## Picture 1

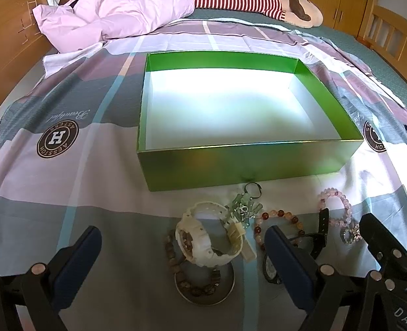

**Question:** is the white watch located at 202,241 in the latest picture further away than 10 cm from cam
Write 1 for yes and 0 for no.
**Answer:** 1

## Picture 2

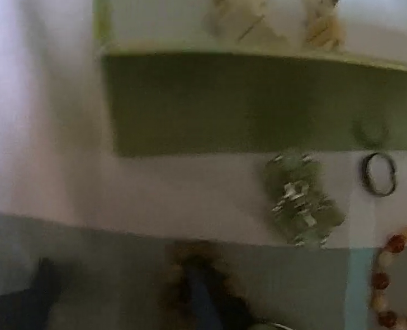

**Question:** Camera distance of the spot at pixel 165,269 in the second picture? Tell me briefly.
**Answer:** 12.0 cm or so.

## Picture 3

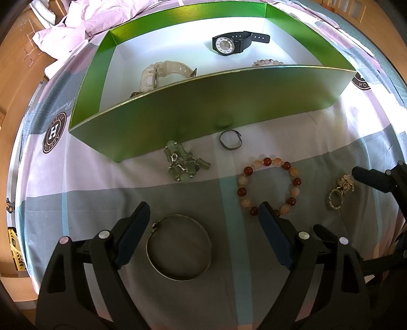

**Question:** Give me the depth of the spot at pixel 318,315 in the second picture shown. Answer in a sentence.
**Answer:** The spot at pixel 318,315 in the second picture shown sits about 12.7 cm away.

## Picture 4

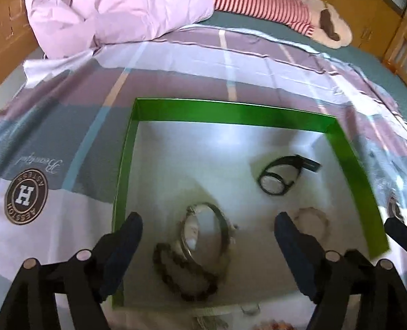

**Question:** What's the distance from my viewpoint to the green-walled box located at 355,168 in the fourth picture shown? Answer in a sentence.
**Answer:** It's roughly 21.6 cm from the lens.

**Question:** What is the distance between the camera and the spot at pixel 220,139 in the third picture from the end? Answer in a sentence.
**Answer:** It's roughly 11.7 cm from the lens.

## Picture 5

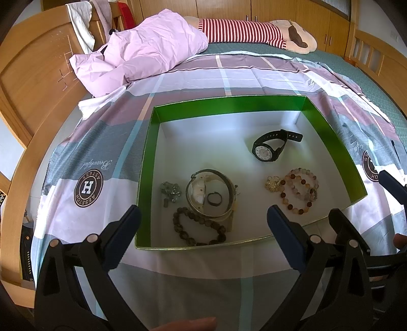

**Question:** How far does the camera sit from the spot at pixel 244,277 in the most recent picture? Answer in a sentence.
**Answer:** Its depth is about 14.6 cm.

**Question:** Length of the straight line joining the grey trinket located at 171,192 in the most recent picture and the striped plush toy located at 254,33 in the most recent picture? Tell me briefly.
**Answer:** About 97.6 cm apart.

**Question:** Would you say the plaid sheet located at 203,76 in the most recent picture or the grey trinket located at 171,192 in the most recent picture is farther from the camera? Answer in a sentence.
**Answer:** I'd go with the plaid sheet.

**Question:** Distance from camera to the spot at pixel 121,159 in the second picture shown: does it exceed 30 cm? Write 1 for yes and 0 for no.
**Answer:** 0

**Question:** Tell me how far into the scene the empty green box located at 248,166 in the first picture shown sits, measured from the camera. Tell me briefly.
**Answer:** Looks like 20.6 cm.

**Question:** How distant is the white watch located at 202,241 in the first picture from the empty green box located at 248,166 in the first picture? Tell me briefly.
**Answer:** 9.1 cm or so.

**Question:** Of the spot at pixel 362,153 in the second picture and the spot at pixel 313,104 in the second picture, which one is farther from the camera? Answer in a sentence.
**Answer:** It would be the spot at pixel 362,153 in the second picture.

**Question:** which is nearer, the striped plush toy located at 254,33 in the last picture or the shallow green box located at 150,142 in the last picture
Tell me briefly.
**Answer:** Closer: the shallow green box

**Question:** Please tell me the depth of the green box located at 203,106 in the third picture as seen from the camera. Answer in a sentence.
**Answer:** It's about 10.5 cm away.

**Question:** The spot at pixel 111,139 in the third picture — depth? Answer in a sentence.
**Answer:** That's 10.8 cm.

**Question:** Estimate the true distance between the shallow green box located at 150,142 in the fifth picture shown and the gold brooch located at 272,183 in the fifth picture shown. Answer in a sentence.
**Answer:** That's roughly 18.2 cm.

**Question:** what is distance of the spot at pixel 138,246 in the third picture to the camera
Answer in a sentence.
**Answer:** It's about 11.8 cm away.

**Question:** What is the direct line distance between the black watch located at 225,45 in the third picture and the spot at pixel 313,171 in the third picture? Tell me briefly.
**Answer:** 19.1 cm or so.

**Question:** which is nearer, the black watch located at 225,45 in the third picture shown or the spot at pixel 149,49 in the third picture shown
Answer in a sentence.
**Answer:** The black watch located at 225,45 in the third picture shown is the nearer one.

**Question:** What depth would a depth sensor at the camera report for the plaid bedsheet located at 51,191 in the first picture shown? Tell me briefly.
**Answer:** Looks like 20.6 cm.

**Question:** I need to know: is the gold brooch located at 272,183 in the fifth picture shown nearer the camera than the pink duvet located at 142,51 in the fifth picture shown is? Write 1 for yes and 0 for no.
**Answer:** 1

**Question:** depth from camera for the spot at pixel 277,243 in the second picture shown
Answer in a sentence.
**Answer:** The depth is 13.1 cm.

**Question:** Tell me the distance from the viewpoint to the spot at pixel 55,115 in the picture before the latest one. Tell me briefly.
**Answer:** 27.2 cm from the camera.

